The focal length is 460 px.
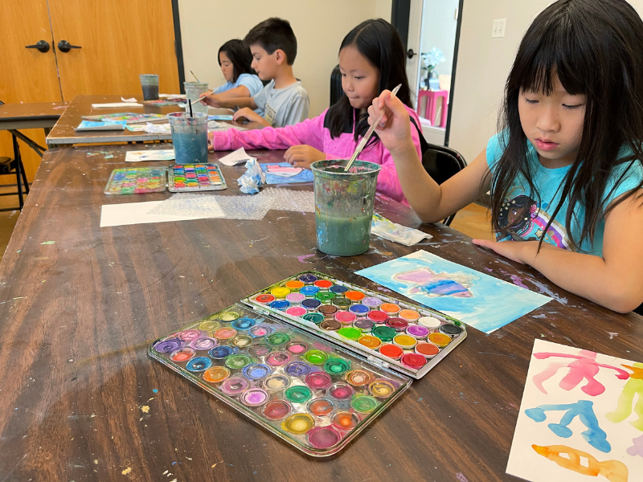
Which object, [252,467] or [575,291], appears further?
[575,291]

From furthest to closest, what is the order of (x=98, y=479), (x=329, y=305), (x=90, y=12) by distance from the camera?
(x=90, y=12) → (x=329, y=305) → (x=98, y=479)

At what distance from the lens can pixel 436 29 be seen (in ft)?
13.7

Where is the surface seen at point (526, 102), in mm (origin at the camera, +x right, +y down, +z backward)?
(349, -236, -774)

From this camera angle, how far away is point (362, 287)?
2.09 feet

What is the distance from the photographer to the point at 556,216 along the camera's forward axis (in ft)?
2.84

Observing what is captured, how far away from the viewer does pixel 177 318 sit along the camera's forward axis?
55 centimetres

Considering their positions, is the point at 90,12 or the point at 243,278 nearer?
the point at 243,278

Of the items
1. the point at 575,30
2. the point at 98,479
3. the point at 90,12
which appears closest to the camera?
the point at 98,479

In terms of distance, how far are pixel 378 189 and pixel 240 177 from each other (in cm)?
36

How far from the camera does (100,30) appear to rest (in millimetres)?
3525

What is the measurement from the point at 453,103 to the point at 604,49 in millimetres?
2706

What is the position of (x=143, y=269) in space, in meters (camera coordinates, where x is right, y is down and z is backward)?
(-0.27, 0.04, -0.68)

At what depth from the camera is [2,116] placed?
7.27 feet

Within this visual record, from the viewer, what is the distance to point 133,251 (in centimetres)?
75

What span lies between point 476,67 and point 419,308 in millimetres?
2840

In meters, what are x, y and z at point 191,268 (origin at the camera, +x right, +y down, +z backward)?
(-0.20, 0.04, -0.69)

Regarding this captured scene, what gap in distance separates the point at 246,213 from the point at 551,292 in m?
0.58

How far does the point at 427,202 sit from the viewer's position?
934 mm

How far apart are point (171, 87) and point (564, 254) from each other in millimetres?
3750

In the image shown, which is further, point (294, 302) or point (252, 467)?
point (294, 302)

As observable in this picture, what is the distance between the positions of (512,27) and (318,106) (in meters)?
2.01

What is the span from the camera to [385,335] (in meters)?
0.51
